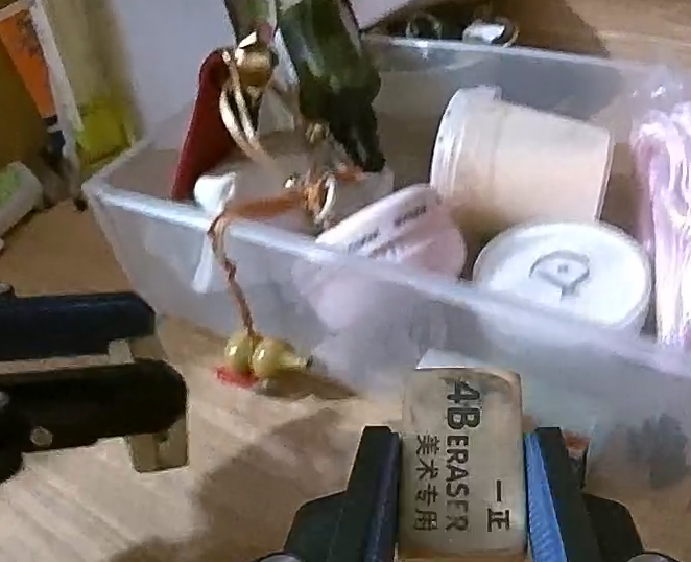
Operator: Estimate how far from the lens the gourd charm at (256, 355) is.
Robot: 0.238m.
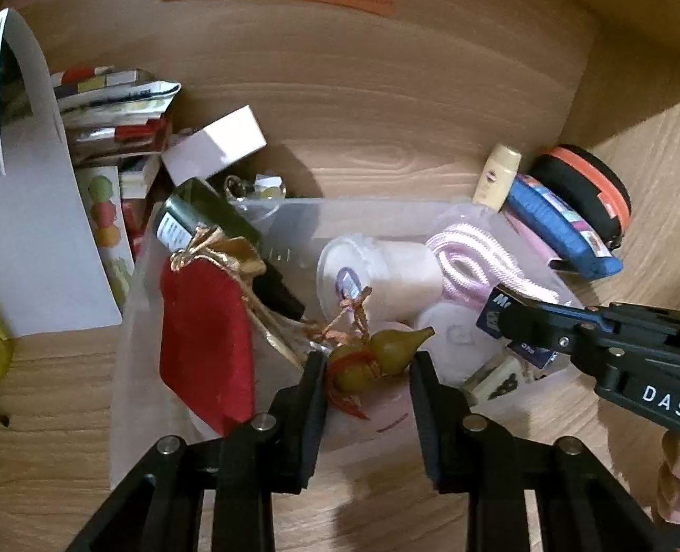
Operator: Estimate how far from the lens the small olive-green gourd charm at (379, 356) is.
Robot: 0.106m.
